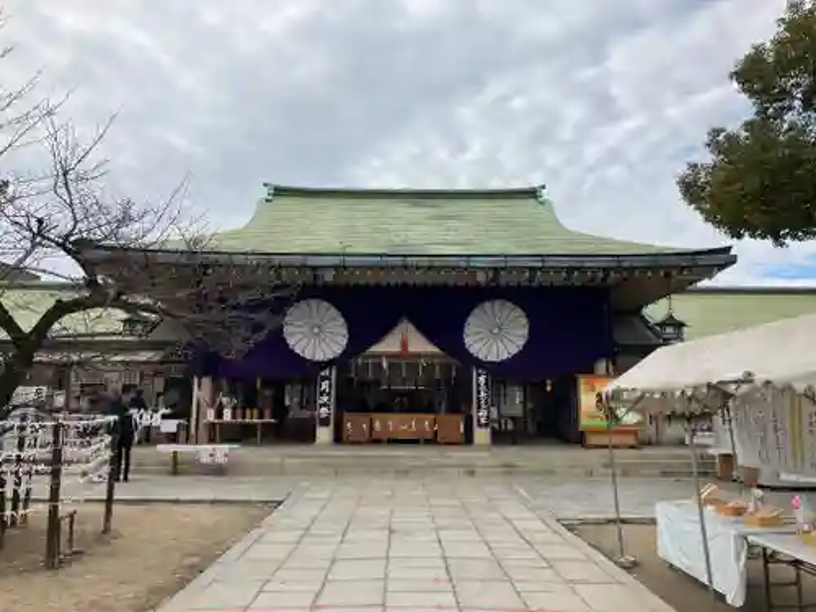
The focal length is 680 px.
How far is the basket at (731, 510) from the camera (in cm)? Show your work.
Endpoints: (715, 508), (746, 510)
Real size ≈ 22.6 cm
Size in the image = √((746 - 715)² + (510 - 508)²) = 31 px
Depth = focal length × real size / size in the image = 680 × 22.6 / 31 = 495.7 cm
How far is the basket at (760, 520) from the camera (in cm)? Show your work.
Endpoints: (744, 520), (781, 521)
Real size ≈ 25.7 cm
Size in the image = √((781 - 744)² + (521 - 520)²) = 37 px
Depth = focal length × real size / size in the image = 680 × 25.7 / 37 = 472.3 cm
